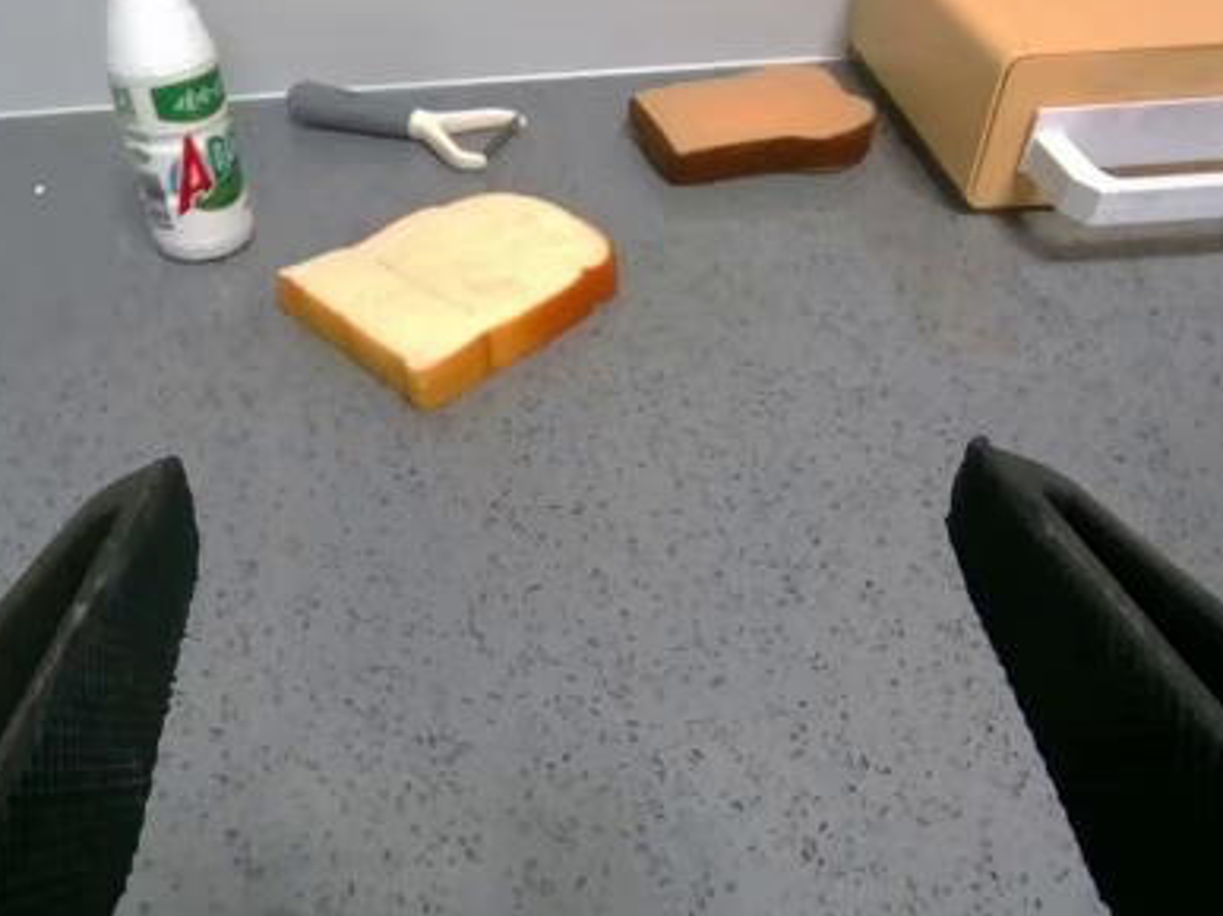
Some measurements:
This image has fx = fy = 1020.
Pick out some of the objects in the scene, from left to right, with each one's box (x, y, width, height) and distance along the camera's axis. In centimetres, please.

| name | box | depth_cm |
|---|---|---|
| bread slice | [278, 193, 338, 218] | 43.3 |
| gray handled peeler | [288, 82, 237, 89] | 60.1 |
| bread slice | [629, 66, 246, 117] | 54.1 |

